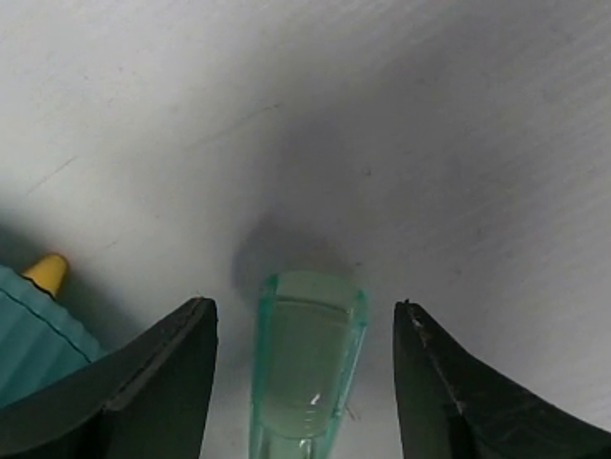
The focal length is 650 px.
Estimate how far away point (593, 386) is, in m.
0.18
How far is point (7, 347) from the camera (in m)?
0.14
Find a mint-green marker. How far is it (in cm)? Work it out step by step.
Position in the image: (302, 386)
Edges: (253, 384), (348, 391)
Size in the image = √((348 - 253)² + (391 - 384)²) = 95 px
Physical size ≈ 2.6 cm
Depth = focal length × physical size / size in the image = 650 × 2.6 / 95 = 17.8 cm
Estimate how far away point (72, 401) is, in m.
0.09
